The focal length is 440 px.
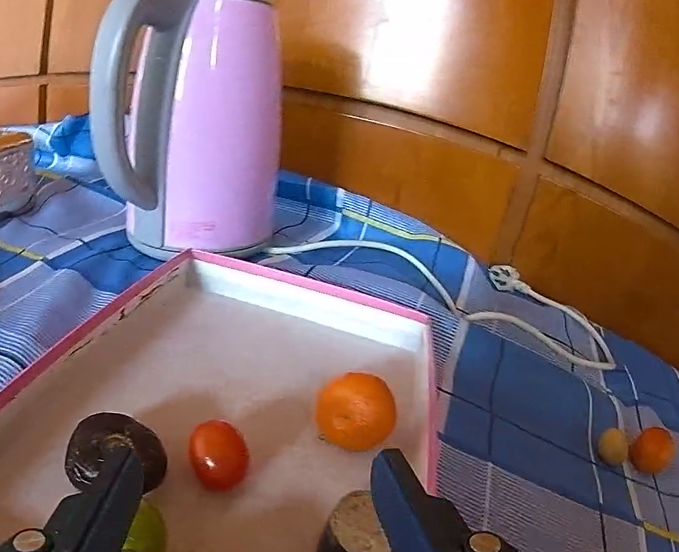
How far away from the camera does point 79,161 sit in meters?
0.600

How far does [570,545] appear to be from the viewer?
7.49 inches

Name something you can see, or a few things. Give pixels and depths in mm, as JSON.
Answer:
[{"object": "pink-rimmed tray", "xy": [430, 382], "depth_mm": 236}]

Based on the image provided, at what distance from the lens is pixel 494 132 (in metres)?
0.477

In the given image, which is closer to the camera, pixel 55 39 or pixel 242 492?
pixel 242 492

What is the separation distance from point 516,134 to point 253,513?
47.7 centimetres

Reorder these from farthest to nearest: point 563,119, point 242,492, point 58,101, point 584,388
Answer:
1. point 58,101
2. point 563,119
3. point 584,388
4. point 242,492

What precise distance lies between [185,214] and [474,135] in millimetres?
342

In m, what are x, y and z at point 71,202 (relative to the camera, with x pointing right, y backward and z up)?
(-0.307, -0.441, 0.097)

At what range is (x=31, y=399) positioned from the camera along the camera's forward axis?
6.41 inches

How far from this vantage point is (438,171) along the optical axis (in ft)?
1.672

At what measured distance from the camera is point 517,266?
521 millimetres

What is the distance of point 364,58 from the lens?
483 mm

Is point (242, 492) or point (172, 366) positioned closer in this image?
point (242, 492)

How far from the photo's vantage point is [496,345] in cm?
34.1

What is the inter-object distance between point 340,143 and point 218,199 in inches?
8.95

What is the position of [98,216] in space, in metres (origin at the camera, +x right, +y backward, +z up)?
(-0.259, -0.426, 0.073)

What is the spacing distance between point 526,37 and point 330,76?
0.245 metres
